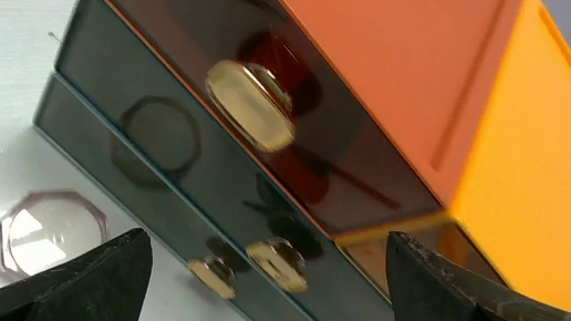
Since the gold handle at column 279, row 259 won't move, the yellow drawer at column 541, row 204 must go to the left in the image to meet it.
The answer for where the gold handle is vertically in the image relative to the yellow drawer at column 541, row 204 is down.
